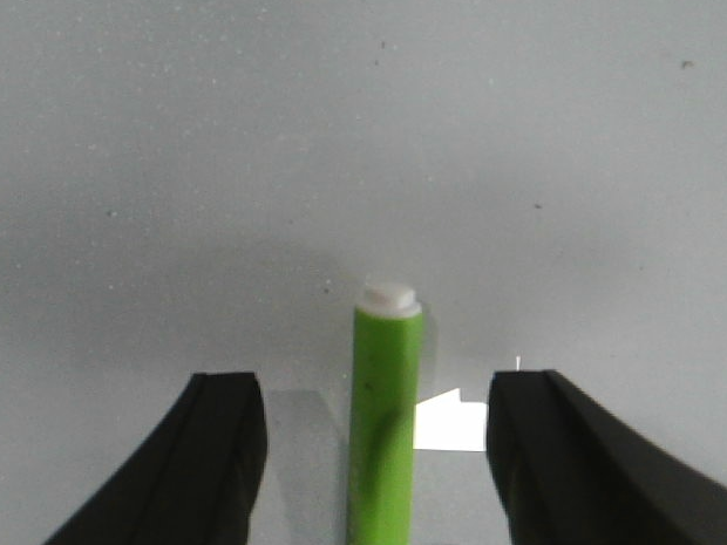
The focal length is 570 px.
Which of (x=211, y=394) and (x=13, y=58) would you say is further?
(x=13, y=58)

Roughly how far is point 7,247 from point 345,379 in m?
0.083

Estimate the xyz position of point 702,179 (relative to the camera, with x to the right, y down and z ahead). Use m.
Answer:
(0.078, -0.021, 0.132)

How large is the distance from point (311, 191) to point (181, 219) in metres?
0.030

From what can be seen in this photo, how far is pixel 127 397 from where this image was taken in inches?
5.41

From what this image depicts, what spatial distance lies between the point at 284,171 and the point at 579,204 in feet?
0.225

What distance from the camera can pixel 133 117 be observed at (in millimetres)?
128

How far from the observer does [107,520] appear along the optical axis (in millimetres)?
74

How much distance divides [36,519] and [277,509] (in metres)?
0.058

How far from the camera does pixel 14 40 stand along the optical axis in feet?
0.413

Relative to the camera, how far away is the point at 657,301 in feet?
0.447

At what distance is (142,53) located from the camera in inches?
4.98

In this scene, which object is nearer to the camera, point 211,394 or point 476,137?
point 211,394

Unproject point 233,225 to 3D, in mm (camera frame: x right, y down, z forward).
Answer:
(-30, -11, 132)

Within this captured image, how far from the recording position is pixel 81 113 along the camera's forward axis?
0.128 m

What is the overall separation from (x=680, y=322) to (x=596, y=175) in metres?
0.041

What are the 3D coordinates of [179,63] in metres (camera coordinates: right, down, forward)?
(-0.040, -0.046, 0.127)

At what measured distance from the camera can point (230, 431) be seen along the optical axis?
9.2cm

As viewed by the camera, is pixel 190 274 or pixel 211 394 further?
pixel 190 274

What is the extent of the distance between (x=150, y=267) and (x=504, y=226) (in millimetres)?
82

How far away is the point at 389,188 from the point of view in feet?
0.431
